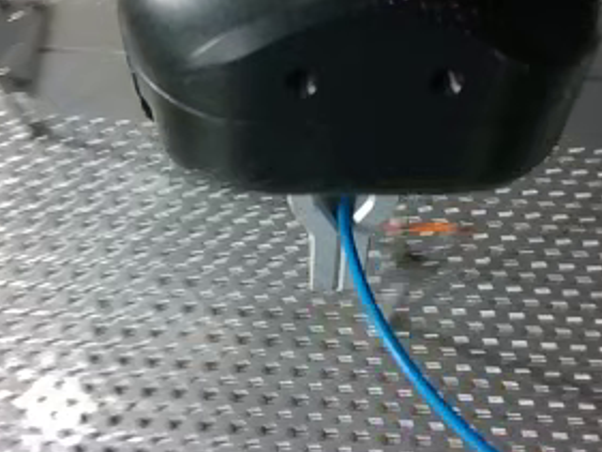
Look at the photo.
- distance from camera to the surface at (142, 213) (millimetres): 488
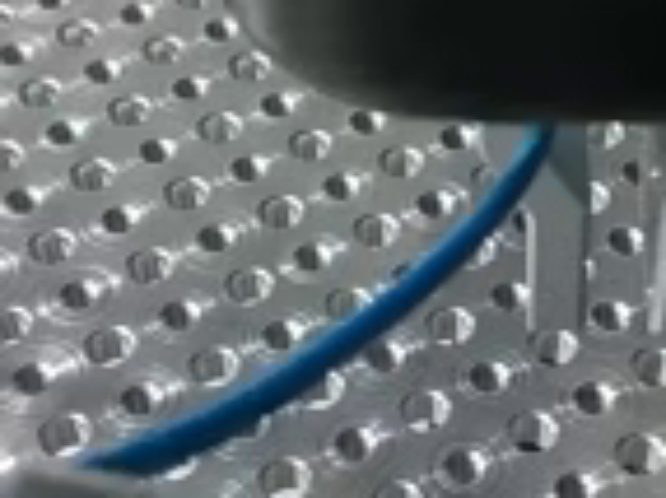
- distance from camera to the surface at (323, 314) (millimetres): 273
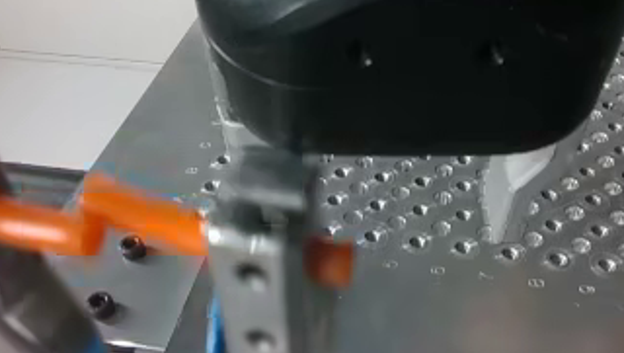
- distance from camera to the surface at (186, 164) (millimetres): 300
